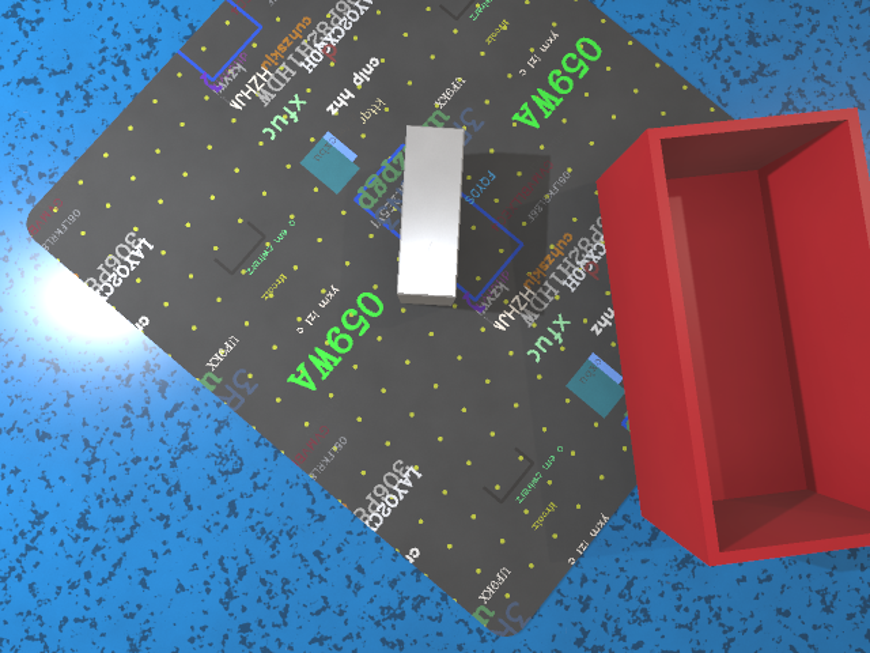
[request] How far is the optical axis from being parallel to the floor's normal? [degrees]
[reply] 4 deg
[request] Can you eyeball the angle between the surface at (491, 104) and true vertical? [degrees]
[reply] 90 deg
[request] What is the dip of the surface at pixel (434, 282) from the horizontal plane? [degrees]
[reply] 0 deg
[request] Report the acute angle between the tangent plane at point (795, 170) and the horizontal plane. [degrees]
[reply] 90 deg
